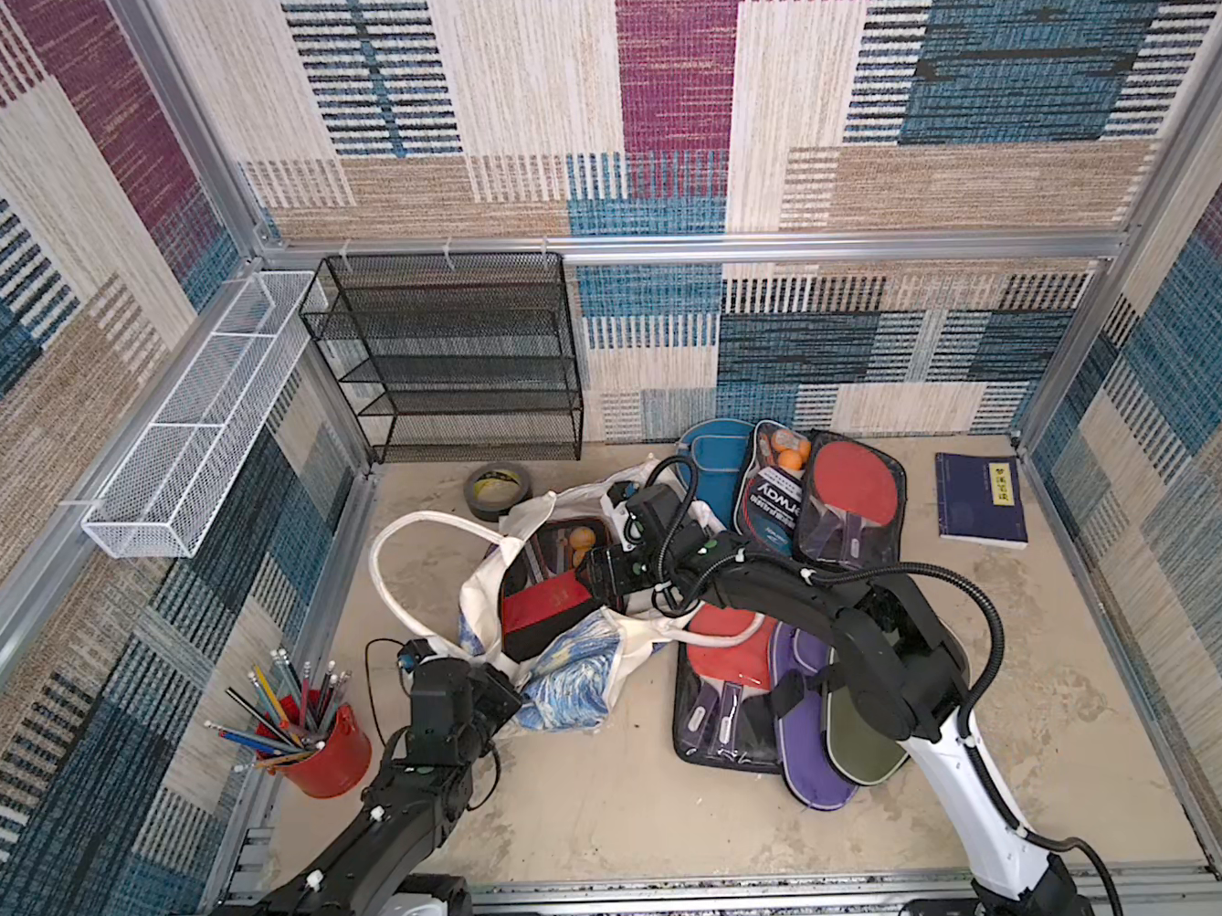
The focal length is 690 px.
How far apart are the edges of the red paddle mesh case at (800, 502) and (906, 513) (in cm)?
18.0
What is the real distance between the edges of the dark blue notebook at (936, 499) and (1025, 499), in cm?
14.3
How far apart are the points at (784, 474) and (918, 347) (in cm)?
30.3
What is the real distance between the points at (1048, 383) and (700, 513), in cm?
68.0
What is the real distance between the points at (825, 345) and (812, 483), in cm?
22.7
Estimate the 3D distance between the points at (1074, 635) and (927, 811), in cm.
36.0
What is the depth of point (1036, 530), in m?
1.112
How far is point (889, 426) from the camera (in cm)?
125.8
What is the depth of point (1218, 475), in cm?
83.5
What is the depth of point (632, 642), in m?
0.889
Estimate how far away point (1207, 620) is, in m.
0.861
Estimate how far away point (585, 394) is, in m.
1.169
